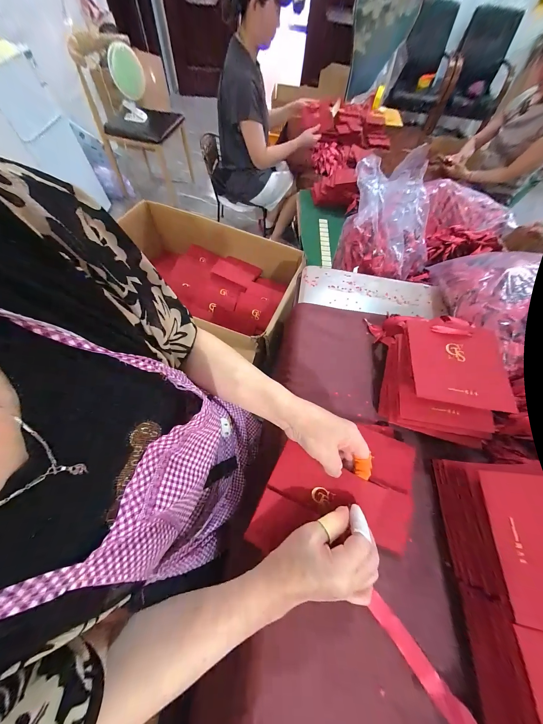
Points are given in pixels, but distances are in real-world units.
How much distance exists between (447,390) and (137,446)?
0.399 m

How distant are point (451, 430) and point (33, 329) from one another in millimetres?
479

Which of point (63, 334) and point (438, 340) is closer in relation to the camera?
point (63, 334)

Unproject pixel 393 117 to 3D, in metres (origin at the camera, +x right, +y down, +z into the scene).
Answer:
(0.880, -1.764, 1.694)

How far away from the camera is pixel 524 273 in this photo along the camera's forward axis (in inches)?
16.99

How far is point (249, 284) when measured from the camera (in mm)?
798

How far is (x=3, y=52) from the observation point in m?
1.270

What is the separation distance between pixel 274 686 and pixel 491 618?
0.832ft

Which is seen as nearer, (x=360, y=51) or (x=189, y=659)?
(x=189, y=659)

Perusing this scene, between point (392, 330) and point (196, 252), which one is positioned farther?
point (196, 252)

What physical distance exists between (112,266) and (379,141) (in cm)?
199.5

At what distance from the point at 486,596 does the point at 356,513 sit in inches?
7.06

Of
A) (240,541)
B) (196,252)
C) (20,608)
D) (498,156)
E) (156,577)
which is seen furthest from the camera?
(498,156)

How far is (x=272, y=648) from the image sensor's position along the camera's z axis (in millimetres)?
254

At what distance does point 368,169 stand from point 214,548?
37.40 inches

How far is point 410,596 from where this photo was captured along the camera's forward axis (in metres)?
0.298

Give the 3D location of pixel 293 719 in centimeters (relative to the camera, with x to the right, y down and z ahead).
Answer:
(2.3, 37.4, 24.5)

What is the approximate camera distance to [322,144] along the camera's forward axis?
1375 mm

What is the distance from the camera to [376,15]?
4.962 feet

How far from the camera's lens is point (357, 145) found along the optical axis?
1.309m

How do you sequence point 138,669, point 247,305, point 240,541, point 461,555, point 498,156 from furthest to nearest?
point 498,156, point 247,305, point 240,541, point 461,555, point 138,669

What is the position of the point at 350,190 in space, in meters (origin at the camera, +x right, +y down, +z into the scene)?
(0.342, -0.745, 1.022)

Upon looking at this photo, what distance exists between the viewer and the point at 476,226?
0.972 metres
